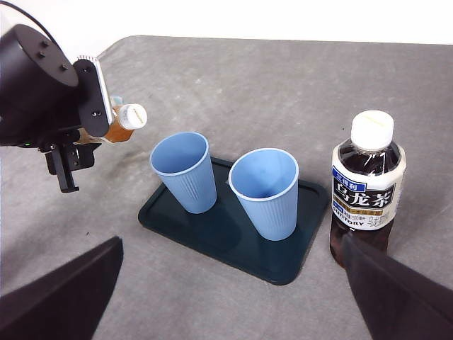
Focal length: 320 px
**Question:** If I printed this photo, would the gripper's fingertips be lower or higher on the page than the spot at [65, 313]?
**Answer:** Higher

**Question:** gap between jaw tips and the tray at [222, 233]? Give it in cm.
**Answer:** ~33.4 centimetres

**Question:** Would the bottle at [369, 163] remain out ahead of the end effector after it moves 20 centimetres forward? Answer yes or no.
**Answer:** No

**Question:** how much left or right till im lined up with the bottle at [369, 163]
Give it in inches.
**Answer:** 4.4 inches to the right

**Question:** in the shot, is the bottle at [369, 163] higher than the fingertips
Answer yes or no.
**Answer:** Yes

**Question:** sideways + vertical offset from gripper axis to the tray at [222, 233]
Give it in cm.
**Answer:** 1.4 centimetres to the left, 17.6 centimetres down

